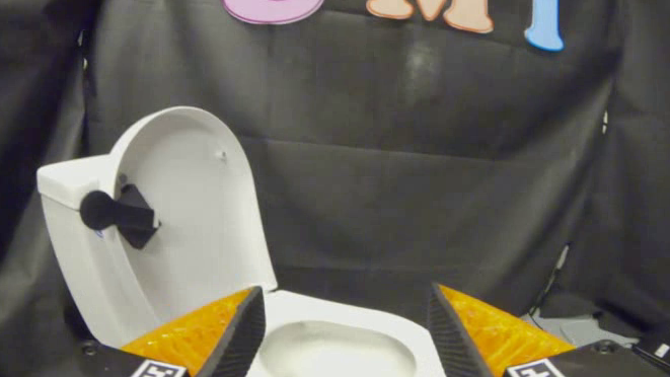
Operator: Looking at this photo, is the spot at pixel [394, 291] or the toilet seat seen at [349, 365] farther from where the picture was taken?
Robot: spot at pixel [394, 291]
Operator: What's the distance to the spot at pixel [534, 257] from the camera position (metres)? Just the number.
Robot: 0.964
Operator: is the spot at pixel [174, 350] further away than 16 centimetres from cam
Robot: No.
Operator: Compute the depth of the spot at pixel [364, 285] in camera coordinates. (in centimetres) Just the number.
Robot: 91.8
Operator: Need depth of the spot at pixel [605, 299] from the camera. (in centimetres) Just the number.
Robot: 96.6
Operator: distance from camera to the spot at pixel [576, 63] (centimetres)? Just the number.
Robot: 76.7
